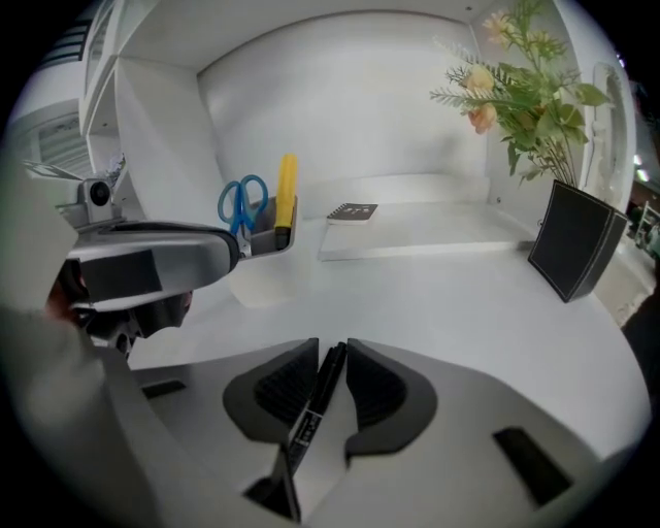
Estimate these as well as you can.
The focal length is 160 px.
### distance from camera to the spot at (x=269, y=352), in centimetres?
About 8.4 centimetres.

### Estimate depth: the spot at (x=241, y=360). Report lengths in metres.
About 0.063 metres.

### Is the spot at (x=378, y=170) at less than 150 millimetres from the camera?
Nope.

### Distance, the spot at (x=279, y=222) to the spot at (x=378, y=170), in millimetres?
About 292 millimetres.

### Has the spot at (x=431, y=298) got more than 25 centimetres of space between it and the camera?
Nope.

